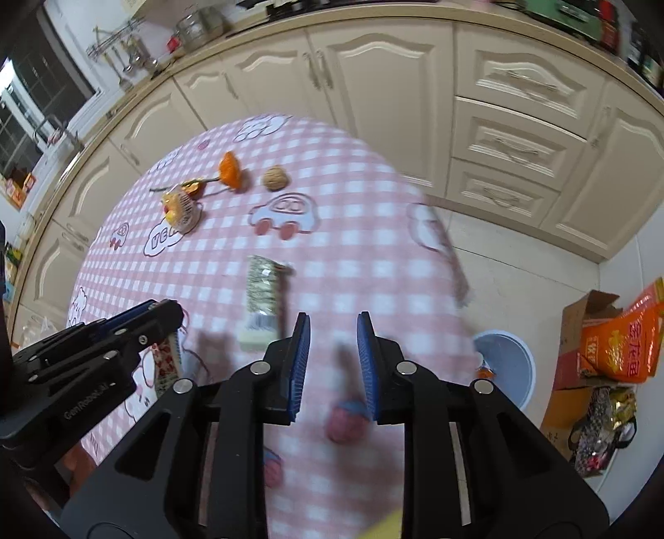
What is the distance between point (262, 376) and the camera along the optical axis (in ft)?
0.238

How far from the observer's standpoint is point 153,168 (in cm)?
35.5

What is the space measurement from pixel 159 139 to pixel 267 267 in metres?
1.218

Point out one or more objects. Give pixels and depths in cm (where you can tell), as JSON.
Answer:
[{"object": "cardboard box", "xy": [578, 331]}, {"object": "flat silvery-green wrapper", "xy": [264, 294], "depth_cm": 17.0}, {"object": "pale blue bin", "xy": [508, 367], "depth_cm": 54.1}]

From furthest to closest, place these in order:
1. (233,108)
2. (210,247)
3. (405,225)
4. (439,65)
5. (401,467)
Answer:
(233,108), (439,65), (210,247), (405,225), (401,467)

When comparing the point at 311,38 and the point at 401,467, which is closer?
the point at 401,467

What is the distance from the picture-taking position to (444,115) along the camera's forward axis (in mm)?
598

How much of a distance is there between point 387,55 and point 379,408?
2.389ft

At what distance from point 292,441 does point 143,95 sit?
1.345m

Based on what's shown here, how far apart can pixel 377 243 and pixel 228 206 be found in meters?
0.153

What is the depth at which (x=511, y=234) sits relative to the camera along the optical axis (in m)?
0.845

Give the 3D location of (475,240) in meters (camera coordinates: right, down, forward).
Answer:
(0.547, -0.057, 0.883)

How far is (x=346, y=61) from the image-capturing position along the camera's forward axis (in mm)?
572

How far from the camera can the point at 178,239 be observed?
236 mm

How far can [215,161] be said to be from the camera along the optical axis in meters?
0.288

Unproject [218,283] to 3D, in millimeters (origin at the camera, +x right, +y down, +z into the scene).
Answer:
(-94, 23, 195)

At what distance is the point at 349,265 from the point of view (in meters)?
0.172

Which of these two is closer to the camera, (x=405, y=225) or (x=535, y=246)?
(x=405, y=225)
